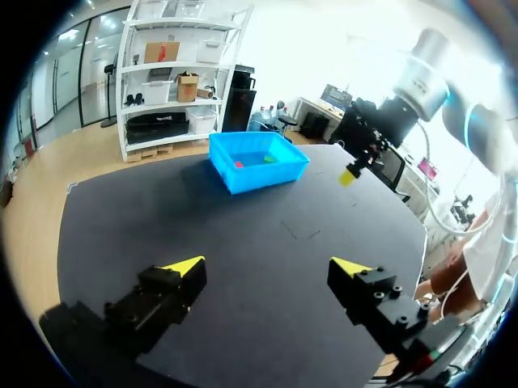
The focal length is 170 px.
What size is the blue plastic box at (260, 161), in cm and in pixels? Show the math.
True size: about 25.1 cm
Edges: (213, 164), (308, 159)
Apparent size = sqrt((308 - 213)^2 + (164 - 159)^2) = 95 px
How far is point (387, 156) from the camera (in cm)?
148.1
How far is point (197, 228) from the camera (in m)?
0.285
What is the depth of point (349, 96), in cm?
234.1
